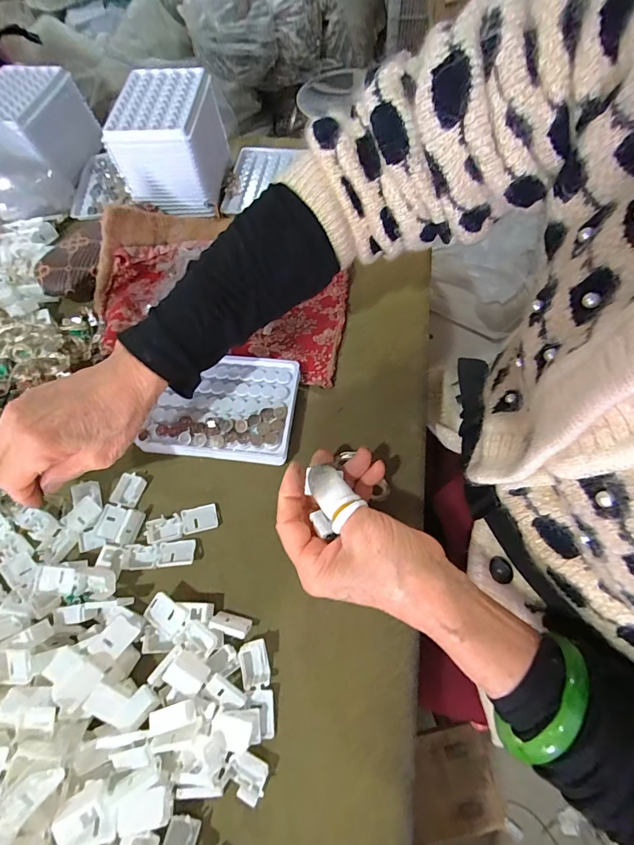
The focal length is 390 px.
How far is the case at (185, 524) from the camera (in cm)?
32.0
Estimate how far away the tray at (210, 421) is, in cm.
35.5
